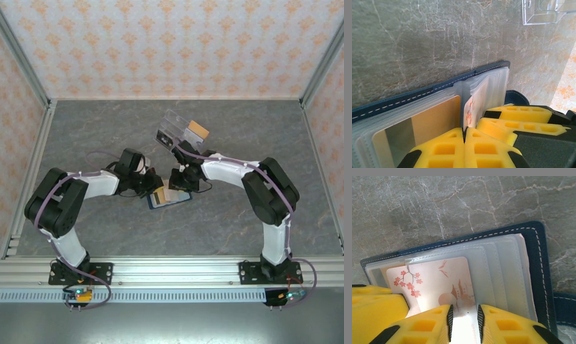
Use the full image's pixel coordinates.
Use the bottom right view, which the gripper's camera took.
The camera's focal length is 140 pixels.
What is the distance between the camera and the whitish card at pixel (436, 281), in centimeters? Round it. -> The whitish card at pixel (436, 281) sits about 9 centimeters away.
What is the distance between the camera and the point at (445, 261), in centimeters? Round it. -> Estimated at 8 centimeters.
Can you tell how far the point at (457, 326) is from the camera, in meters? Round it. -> Somewhere near 0.10 meters.
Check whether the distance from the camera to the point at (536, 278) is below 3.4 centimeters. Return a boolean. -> False
